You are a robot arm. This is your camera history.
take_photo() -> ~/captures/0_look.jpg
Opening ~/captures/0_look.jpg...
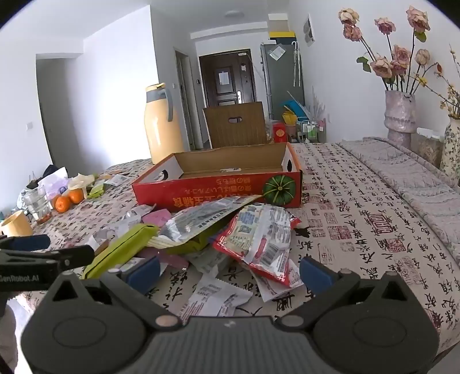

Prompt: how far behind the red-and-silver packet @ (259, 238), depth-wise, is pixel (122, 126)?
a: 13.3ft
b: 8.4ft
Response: b

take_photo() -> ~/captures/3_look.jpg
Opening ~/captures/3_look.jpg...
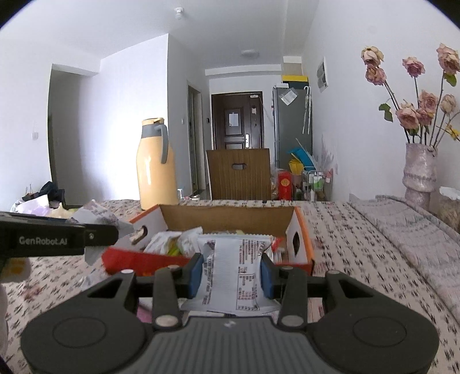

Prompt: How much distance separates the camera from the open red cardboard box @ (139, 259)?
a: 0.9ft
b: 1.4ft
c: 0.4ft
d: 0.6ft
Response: a

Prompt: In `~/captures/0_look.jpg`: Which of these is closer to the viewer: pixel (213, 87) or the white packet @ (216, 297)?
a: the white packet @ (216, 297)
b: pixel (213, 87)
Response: a

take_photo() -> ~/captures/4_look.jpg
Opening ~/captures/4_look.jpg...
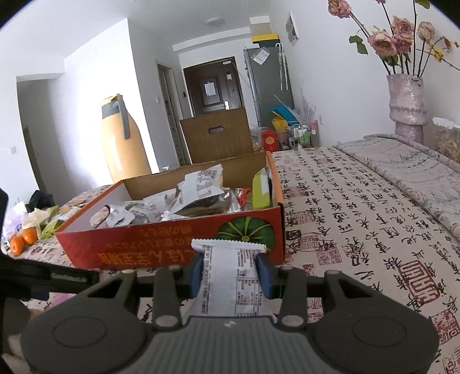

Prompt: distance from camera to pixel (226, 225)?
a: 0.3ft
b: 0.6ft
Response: b

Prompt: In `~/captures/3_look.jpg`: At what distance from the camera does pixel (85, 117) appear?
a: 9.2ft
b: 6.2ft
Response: a

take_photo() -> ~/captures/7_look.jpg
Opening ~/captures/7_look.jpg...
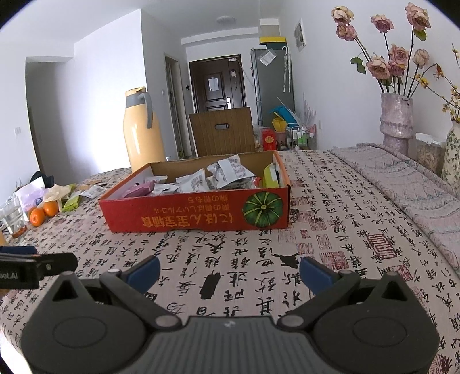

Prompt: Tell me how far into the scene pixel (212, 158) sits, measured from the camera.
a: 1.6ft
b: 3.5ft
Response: a

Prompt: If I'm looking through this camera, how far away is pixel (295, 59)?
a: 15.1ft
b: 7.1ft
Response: b

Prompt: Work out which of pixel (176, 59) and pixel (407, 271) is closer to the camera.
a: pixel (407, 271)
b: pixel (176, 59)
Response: a

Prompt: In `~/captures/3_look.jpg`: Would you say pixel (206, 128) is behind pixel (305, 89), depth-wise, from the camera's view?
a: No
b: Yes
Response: b

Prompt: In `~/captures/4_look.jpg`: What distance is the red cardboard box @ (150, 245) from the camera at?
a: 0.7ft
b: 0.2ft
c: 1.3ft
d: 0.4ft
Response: a

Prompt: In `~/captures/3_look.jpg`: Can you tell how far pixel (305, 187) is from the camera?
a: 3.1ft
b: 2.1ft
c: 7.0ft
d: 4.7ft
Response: c

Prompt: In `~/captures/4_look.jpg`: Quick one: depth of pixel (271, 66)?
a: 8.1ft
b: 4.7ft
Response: a

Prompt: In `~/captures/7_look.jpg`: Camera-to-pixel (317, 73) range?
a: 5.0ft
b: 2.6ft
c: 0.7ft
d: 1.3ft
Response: a

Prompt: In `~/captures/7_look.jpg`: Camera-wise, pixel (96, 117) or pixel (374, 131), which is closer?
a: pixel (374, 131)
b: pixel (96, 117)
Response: a

